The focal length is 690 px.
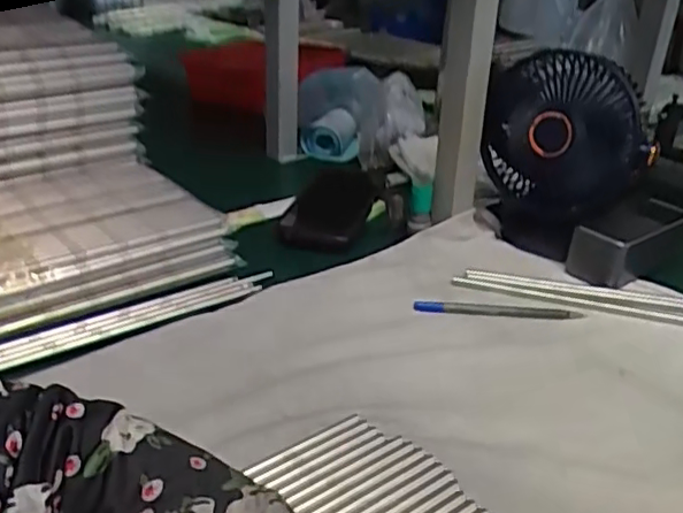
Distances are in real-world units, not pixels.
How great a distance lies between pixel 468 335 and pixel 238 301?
7.60 inches

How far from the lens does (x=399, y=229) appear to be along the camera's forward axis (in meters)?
0.71

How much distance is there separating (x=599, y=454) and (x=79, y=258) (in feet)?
1.37

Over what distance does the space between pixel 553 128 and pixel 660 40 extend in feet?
1.12

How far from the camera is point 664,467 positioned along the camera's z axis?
1.389ft

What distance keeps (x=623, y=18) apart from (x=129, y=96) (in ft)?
1.94

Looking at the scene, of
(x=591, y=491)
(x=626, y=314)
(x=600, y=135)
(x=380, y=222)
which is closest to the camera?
(x=591, y=491)

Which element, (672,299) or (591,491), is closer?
(591,491)

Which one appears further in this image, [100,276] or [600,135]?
[600,135]

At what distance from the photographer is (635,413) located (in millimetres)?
468

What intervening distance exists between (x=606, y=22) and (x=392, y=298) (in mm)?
456

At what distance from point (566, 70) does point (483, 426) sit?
1.115 feet

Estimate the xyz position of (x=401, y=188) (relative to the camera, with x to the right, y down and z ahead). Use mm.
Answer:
(73, -82, 825)

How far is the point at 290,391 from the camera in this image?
0.47 m

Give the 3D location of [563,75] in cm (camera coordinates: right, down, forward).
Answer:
(20.1, -16.4, 62.0)

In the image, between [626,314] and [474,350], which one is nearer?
[474,350]

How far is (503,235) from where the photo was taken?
2.357ft

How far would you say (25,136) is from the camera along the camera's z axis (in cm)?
66.0

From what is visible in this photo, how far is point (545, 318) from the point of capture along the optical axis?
582 mm

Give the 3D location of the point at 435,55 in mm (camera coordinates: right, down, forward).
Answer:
(186, -399, 1365)

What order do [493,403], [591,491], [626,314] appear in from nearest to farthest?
[591,491]
[493,403]
[626,314]

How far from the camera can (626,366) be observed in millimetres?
513

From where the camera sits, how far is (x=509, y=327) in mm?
570
